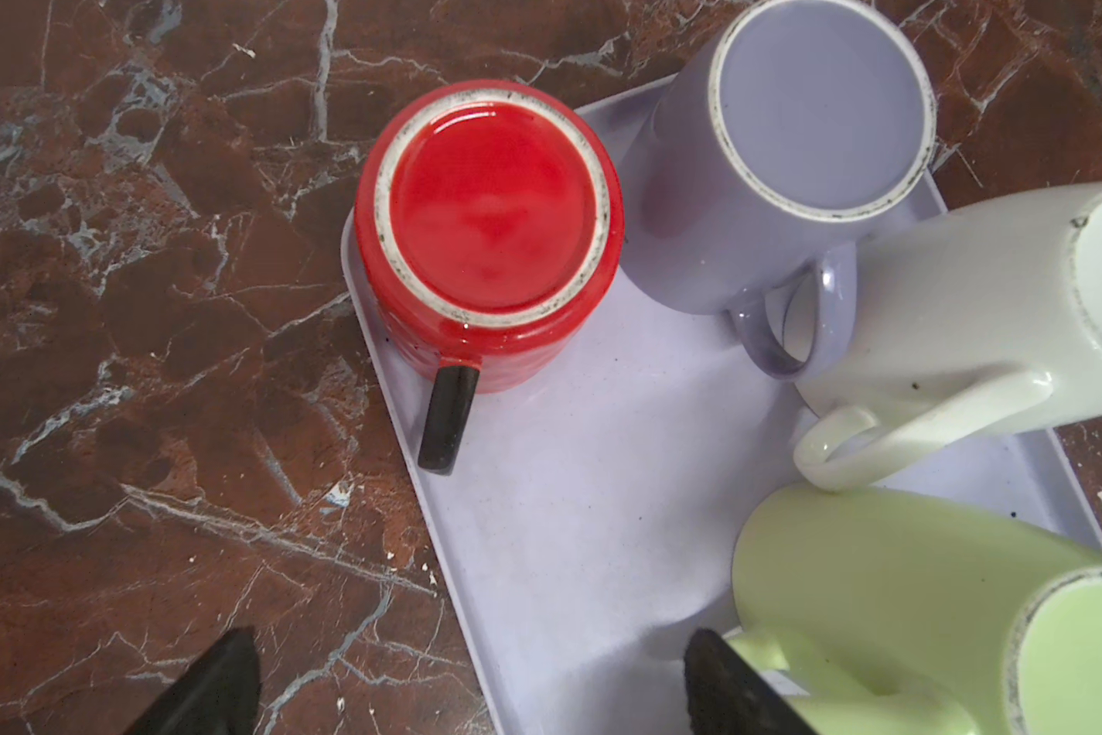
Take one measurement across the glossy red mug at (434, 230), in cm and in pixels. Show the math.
Physical size ≈ 7.8 cm
Endpoints: (365, 166), (561, 349)
Size in pixels = √((561 - 365)² + (349 - 166)²) = 268 px
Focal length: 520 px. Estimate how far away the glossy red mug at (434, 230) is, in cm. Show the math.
Depth = focal length × physical size / size in pixels = 520 × 7.8 / 268 = 15.1 cm
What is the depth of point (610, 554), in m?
0.226
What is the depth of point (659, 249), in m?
0.211
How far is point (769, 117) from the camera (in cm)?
16.2
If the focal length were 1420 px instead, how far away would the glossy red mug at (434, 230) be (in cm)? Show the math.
Depth = focal length × physical size / size in pixels = 1420 × 7.8 / 268 = 41.3 cm
